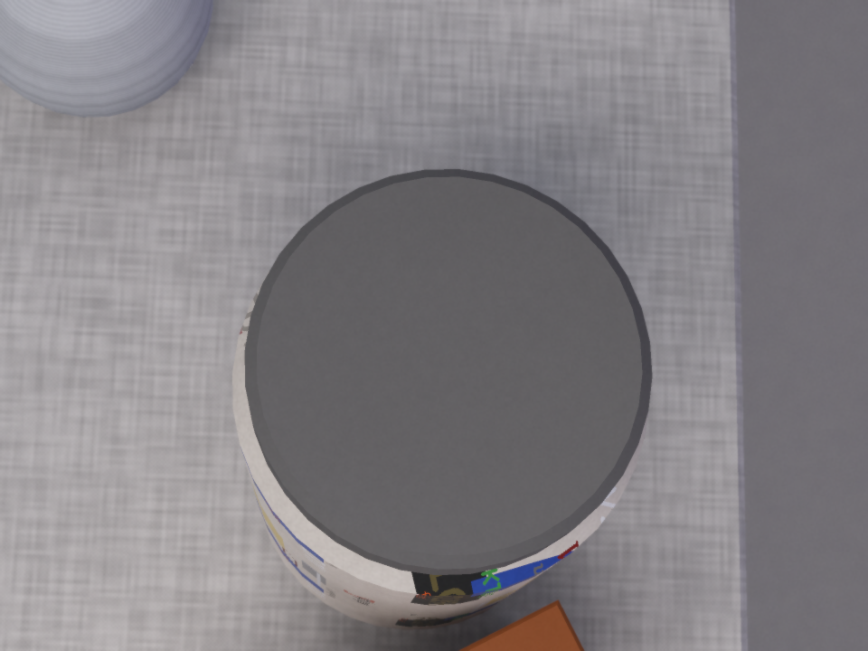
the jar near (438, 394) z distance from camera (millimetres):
277
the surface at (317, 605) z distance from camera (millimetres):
398
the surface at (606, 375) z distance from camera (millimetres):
280
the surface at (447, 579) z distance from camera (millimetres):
288
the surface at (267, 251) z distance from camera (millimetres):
416
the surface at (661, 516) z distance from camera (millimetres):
407
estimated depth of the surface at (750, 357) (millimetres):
1377
